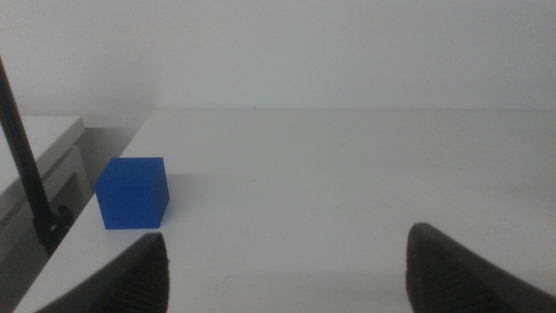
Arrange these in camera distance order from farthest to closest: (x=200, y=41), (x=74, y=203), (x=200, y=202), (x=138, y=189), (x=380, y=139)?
(x=74, y=203) → (x=200, y=41) → (x=380, y=139) → (x=200, y=202) → (x=138, y=189)

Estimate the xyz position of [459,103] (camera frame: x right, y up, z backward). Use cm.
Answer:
(27.9, 8.8, -62.5)

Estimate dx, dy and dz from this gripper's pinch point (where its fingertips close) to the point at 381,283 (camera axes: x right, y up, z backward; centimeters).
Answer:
(7.8, -7.3, -20.5)

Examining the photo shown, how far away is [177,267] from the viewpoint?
13.52 inches

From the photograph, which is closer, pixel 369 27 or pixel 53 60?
pixel 369 27

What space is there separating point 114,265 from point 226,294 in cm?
23.7

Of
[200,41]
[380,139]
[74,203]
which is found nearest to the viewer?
[380,139]

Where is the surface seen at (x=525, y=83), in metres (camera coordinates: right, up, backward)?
(0.372, 0.116, -0.605)

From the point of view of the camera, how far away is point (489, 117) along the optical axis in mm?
609

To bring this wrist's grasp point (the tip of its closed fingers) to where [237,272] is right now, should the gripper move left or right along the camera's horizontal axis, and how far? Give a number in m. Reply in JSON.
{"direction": "left", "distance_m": 0.042}

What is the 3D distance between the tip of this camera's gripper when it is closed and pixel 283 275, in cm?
22.5

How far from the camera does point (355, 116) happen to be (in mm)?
621

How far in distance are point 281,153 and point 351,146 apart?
97 mm

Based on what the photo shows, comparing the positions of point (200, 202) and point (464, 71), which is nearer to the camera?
point (200, 202)

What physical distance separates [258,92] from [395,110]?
0.224 meters

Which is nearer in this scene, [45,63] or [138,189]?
[138,189]

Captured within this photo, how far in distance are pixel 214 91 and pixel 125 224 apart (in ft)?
0.999

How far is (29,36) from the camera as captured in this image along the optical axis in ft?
1.953

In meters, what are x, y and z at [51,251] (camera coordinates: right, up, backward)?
(-0.270, -0.109, -0.462)

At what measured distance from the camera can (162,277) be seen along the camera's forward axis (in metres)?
0.112

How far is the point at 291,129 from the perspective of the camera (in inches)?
22.94

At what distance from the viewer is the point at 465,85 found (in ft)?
2.002

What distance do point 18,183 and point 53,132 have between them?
136 millimetres

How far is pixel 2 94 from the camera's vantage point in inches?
15.78

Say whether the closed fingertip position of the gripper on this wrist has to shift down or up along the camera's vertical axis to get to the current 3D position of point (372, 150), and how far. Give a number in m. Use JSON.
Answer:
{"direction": "up", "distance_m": 0.039}

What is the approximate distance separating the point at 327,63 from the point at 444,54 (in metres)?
0.174

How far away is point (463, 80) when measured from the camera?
607 mm
